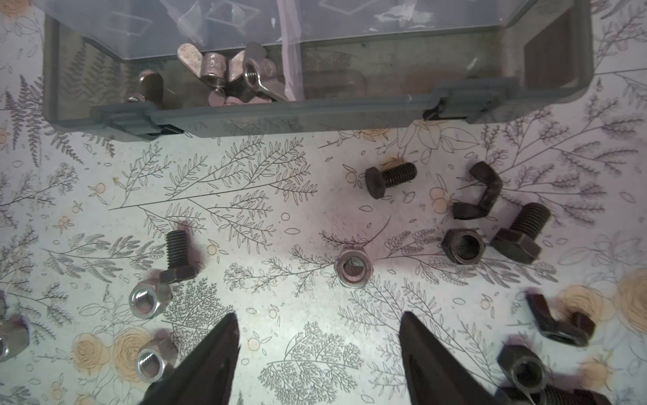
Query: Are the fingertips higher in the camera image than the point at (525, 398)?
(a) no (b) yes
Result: (b)
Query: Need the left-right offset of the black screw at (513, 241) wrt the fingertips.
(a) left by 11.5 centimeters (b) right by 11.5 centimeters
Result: (b)
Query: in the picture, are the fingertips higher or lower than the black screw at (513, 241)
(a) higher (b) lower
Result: (b)
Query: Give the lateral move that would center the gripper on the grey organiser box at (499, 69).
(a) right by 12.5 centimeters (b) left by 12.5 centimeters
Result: (a)
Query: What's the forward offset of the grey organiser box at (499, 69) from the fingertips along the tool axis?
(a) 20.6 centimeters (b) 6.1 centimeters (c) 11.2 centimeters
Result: (c)
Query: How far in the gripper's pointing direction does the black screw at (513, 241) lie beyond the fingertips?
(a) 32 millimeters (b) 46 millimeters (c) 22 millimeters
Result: (b)
